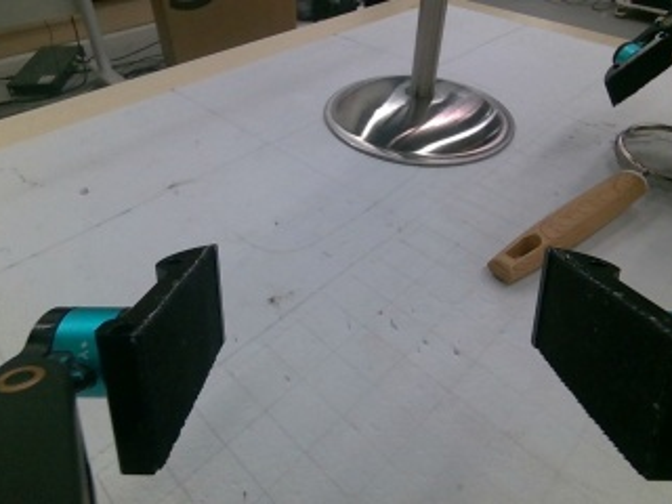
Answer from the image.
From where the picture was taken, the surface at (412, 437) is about 17.5 cm away.
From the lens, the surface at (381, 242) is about 25.6 cm away.
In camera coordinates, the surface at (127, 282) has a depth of 23.0 cm.
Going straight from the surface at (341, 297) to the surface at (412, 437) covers 7.6 cm.
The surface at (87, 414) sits 17.9 cm from the camera.
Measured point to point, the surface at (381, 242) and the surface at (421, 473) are 12.5 cm apart.
